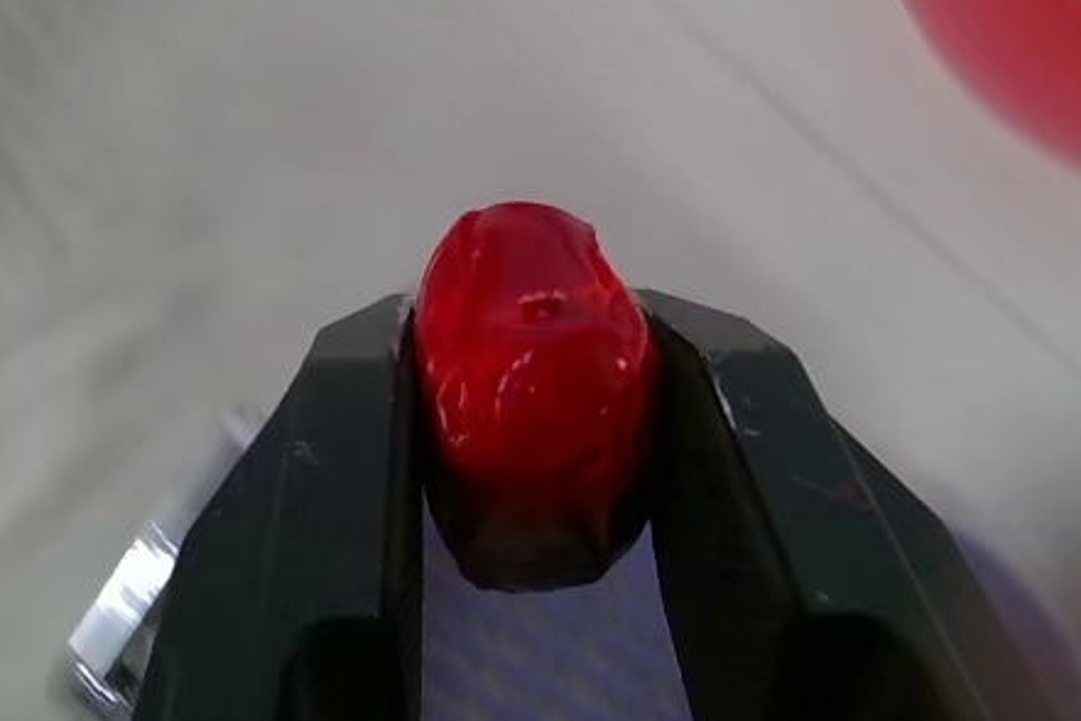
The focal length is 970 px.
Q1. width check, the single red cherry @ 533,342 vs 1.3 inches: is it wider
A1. no

